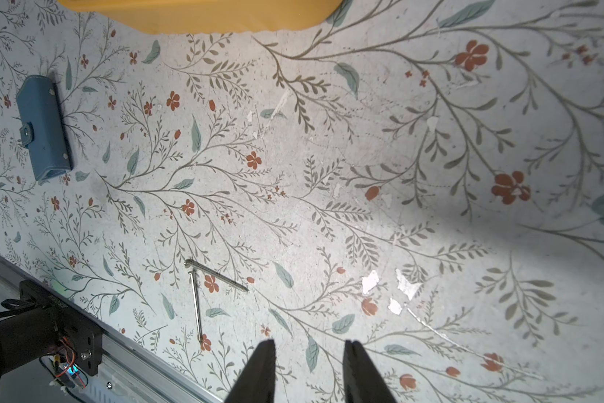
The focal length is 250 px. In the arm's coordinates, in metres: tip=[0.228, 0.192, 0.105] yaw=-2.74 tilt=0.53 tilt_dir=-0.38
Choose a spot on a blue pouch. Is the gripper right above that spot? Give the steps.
Blue pouch: pixel (44, 127)
Where the gripper would land: (363, 273)
Gap right in the picture ≈ -0.380 m
Gap up in the picture ≈ 0.123 m
Picture right, in the arm's axes = (cos(yaw), sin(yaw)) = (cos(-2.74), sin(-2.74)) = (-0.920, -0.391)
Picture up, in the arm's axes = (-sin(yaw), cos(yaw)) = (0.391, -0.920)
Move = gap right × picture right + gap up × picture up = -0.380 × (-0.920, -0.391) + 0.123 × (0.391, -0.920) = (0.398, 0.035) m
Goal = tip + move = (0.228, 0.192) + (0.398, 0.035) = (0.626, 0.227) m
Distance to move = √(0.398² + 0.035²) = 0.400 m
Lined up (within 0.02 m)? 0.400 ≥ 0.02, so no
